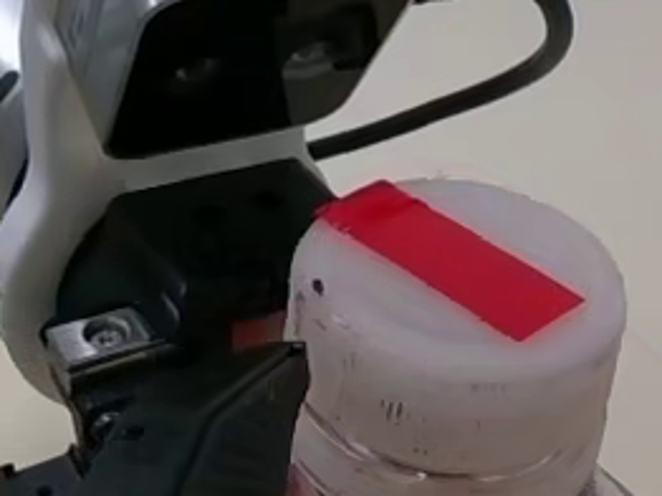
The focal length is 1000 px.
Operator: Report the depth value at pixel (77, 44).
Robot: 15.4 centimetres
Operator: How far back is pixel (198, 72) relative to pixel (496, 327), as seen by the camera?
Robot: 3.7 centimetres
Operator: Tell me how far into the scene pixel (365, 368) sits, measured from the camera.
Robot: 11.4 centimetres
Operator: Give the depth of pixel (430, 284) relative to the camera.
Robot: 11.9 centimetres
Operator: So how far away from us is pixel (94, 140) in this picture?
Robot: 17.0 centimetres
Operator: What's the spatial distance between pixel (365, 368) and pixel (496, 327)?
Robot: 1.6 centimetres
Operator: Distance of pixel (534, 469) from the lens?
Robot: 11.7 centimetres
